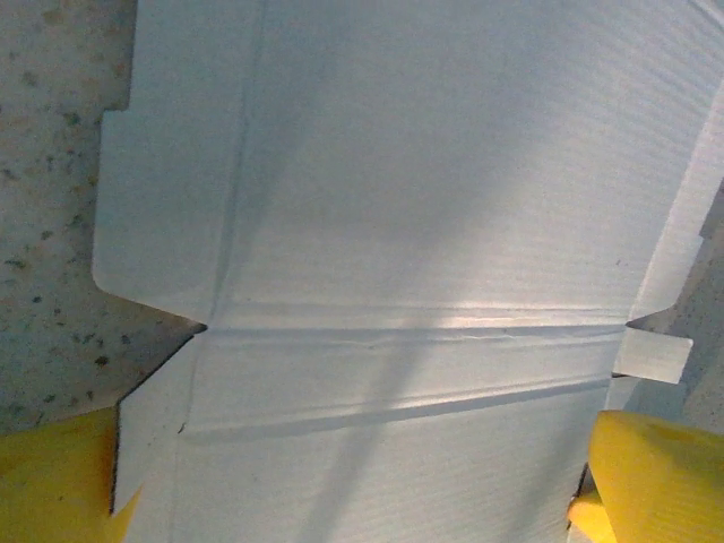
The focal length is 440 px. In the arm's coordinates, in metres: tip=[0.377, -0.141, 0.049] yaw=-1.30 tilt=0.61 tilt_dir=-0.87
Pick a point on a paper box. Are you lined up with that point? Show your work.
Paper box: at (415, 208)
Spot straight below the gripper: (298, 367)
Error right in the picture ≈ 0.039 m
Error up in the picture ≈ 0.042 m
Picture right, in the arm's axes = (cos(yaw), sin(yaw)) = (cos(-1.30), sin(-1.30)) = (0.267, -0.964)
Picture up, in the arm's axes = (-sin(yaw), cos(yaw)) = (0.964, 0.267)
Move = error right * picture right + error up * picture up = 0.039 * (0.267, -0.964) + 0.042 * (0.964, 0.267) = (0.051, -0.026) m
Target = tip + move = (0.377, -0.141) + (0.051, -0.026) = (0.428, -0.167) m
Distance to move = sqrt(0.051^2 + (-0.026)^2) = 0.057 m
Lined up (within 0.02 m)? 0.057 >= 0.02, so no
